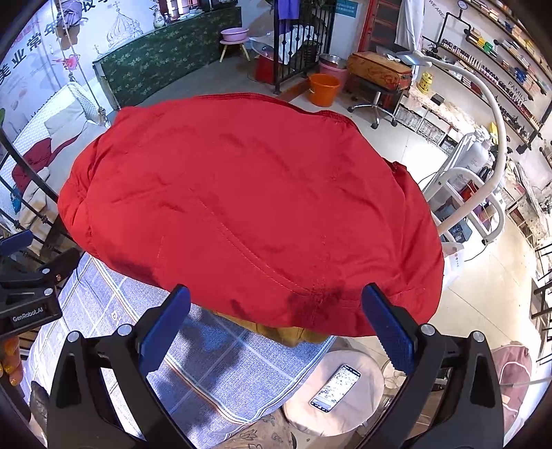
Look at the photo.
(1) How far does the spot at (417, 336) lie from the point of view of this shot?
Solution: Looking through the camera, the spot at (417, 336) is about 2.4 in away.
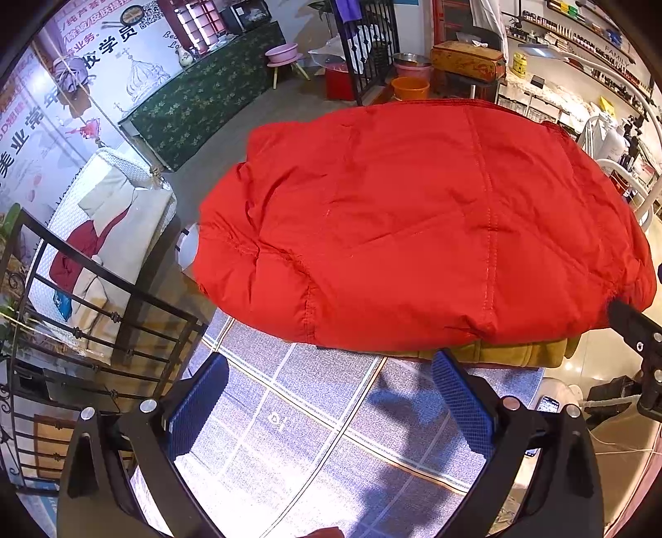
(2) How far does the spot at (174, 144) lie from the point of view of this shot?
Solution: Looking through the camera, the spot at (174, 144) is about 65.7 in away.
